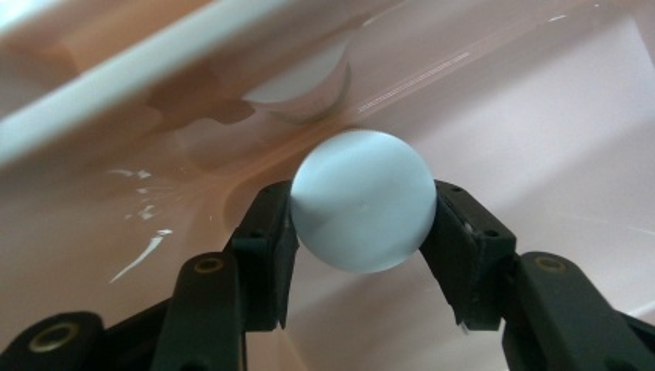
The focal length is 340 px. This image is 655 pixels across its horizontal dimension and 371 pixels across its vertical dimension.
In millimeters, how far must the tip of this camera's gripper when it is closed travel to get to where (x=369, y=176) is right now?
26

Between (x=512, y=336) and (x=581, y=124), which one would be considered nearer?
(x=512, y=336)

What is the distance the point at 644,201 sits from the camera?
155mm

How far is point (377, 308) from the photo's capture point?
0.16 metres

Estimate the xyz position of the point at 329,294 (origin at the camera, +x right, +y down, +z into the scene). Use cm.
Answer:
(0.1, 5.2, 16.2)

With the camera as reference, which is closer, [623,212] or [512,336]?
[512,336]

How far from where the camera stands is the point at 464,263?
0.255 feet

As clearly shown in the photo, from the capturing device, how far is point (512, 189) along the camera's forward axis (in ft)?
0.51

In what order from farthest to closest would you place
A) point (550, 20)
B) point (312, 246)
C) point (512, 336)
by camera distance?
point (550, 20)
point (312, 246)
point (512, 336)

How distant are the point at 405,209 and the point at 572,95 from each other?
0.12 meters

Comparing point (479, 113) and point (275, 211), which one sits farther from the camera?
point (479, 113)

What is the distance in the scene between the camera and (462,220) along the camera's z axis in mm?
82

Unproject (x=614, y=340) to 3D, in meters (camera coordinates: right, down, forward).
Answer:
(0.044, 0.024, 0.051)

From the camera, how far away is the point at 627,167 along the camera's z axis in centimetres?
15.4

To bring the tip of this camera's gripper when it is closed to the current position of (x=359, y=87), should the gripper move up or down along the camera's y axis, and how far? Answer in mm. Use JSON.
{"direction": "up", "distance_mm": 51}

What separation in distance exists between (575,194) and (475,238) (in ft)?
0.38

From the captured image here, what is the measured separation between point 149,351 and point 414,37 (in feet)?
0.48

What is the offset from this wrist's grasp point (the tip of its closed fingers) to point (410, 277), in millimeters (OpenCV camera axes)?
(30, 37, 47)

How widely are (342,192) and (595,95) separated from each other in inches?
5.41

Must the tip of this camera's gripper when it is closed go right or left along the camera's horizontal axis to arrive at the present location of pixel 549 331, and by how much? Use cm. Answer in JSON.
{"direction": "right", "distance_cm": 2.7}

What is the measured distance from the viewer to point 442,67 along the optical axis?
148mm

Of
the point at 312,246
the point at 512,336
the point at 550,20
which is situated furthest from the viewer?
the point at 550,20

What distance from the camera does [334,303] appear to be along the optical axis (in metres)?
0.16

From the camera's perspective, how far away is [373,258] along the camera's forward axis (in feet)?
0.30

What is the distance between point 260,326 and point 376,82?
0.366ft

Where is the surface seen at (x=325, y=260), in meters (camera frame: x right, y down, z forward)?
(-0.001, 0.021, 0.093)

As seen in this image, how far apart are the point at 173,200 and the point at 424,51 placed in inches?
5.09
